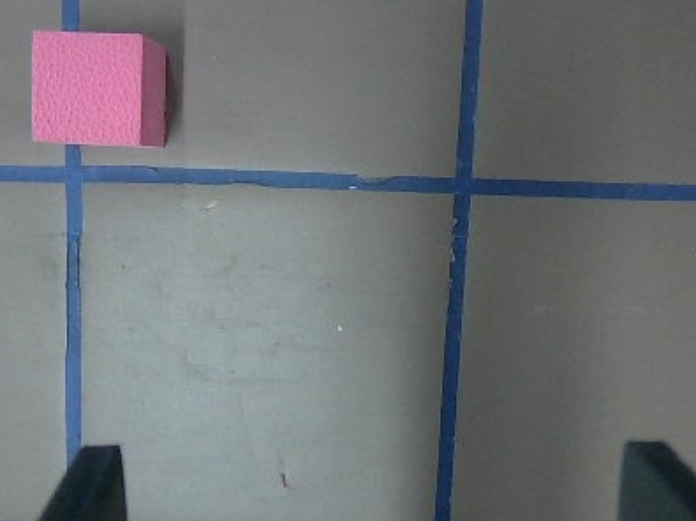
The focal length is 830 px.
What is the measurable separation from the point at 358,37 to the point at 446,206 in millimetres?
114

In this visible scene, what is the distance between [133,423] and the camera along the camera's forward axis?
0.526 m

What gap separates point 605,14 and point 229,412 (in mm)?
332

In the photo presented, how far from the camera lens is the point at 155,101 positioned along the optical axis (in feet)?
1.543

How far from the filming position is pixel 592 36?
0.488m

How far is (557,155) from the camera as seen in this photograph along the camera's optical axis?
49.9 cm

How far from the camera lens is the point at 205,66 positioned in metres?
0.493

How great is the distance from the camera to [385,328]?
1.692 feet

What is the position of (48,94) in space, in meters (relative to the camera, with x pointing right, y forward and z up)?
(-0.162, 0.439, 0.090)

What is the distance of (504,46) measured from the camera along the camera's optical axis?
49.0 centimetres

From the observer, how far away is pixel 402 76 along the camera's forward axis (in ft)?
1.617

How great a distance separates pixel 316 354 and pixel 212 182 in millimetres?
126

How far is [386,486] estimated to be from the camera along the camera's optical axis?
0.531 meters

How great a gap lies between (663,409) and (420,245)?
0.183 metres

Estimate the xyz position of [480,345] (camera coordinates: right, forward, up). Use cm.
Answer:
(8.2, 51.7, -5.3)

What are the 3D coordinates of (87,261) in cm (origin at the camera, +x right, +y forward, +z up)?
(-16.4, 51.1, -0.1)

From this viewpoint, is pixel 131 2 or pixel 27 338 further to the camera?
pixel 27 338

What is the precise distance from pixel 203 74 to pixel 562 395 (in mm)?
297

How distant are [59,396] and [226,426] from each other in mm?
110
